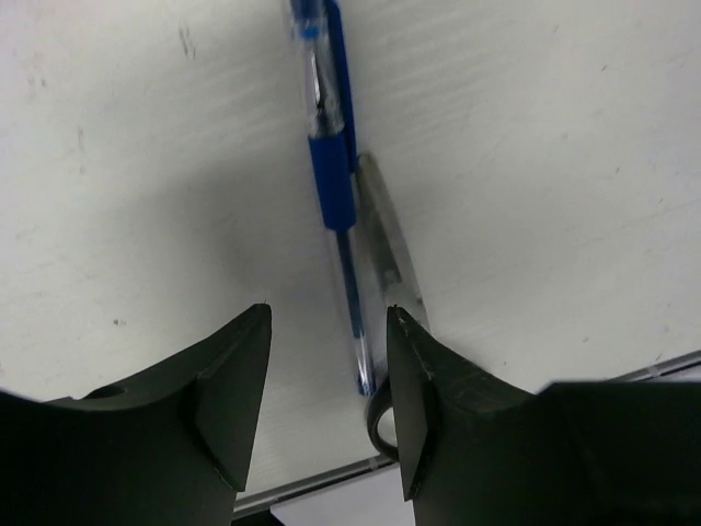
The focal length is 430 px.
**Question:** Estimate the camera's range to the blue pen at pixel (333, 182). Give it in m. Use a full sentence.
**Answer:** The z-distance from the camera to the blue pen at pixel (333, 182) is 0.12 m.

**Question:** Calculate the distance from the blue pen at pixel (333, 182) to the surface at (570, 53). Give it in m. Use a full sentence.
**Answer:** The distance separating the blue pen at pixel (333, 182) and the surface at (570, 53) is roughly 0.08 m.

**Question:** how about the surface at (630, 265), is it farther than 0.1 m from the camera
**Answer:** Yep

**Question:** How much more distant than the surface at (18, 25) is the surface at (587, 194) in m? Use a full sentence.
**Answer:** How much farther the surface at (587, 194) is than the surface at (18, 25) from the camera: 0.05 m.

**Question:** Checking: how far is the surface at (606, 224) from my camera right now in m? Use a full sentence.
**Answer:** The distance from the camera to the surface at (606, 224) is 0.15 m.

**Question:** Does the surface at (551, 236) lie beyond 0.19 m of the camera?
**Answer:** Nope

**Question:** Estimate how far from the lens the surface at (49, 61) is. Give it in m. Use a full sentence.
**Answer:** The camera is separated from the surface at (49, 61) by 0.11 m.

